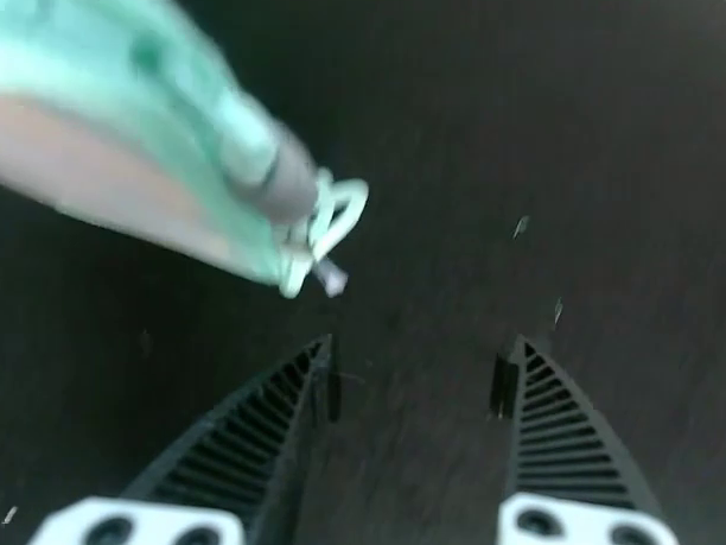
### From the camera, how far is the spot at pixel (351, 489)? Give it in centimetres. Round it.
27 centimetres

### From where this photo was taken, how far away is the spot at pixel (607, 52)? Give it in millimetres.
311 millimetres

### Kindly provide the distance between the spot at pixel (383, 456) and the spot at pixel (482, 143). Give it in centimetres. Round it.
18 centimetres

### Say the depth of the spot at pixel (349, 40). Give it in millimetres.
304 millimetres

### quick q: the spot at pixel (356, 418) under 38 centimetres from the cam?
yep

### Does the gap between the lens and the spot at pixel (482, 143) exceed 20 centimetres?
yep

